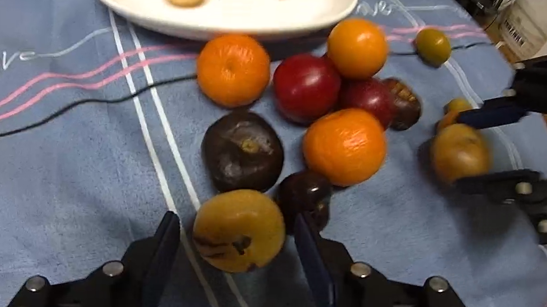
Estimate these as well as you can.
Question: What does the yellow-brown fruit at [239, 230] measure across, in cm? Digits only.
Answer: 4.0

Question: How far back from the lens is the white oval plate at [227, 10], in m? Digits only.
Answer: 0.212

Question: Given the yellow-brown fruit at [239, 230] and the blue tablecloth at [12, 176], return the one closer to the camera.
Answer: yellow-brown fruit

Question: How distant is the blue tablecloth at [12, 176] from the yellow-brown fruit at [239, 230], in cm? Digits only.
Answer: 14.6

